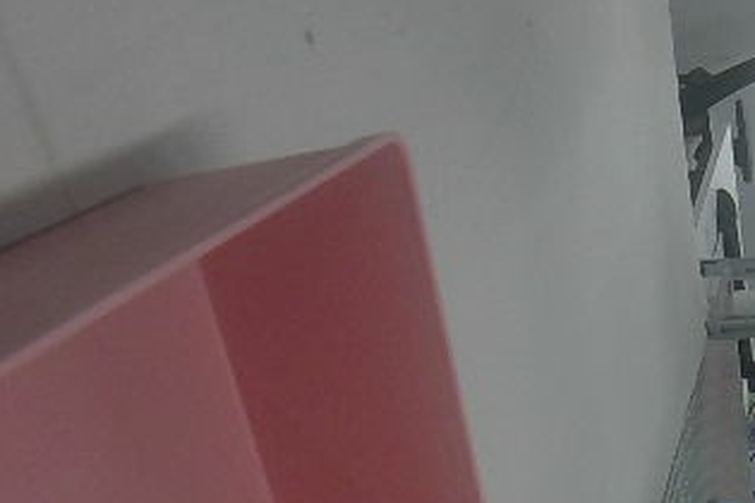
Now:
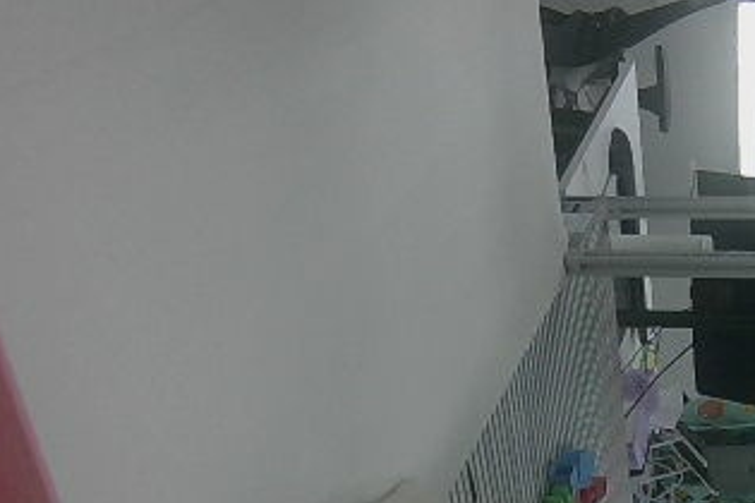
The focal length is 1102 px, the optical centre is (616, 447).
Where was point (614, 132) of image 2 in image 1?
[719, 193]
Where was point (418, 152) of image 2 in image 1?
[611, 250]
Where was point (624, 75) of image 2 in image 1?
[721, 136]
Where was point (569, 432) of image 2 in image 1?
[716, 488]
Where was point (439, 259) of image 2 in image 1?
[629, 345]
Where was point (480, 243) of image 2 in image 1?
[653, 323]
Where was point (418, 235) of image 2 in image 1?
[614, 326]
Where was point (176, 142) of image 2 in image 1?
[476, 280]
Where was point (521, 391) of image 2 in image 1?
[683, 456]
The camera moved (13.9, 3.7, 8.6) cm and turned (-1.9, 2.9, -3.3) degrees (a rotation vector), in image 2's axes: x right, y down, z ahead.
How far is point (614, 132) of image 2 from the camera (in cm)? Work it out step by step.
In image 1: (719, 193)
Lens distortion: small
With the camera's turn undone = (719, 193) rotated by (1.9, -2.9, 3.3) degrees = (679, 160)
Shift in x = 679 - 614 = 65 px
Pixels from centre = 679 - 616 = 63 px
Depth = (focal length × move right - pixels from centre × move ahead) / shift = (1102 × 13.9 - 63 × 8.6) / 65 = (15317.8 - 541.8) / 65 = 14776 / 65 = 227.3 cm
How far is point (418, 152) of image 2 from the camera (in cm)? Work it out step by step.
In image 1: (611, 250)
Lens distortion: small
With the camera's turn undone = (611, 250) rotated by (1.9, -2.9, 3.3) degrees = (567, 210)
Shift in x = 567 - 418 = 149 px
Pixels from centre = 567 - 616 = -49 px
Depth = (focal length × move right - pixels from centre × move ahead) / shift = (1102 × 13.9 - (-49) × 8.6) / 149 = (15317.8 - (-421.4)) / 149 = 15739.2 / 149 = 105.6 cm
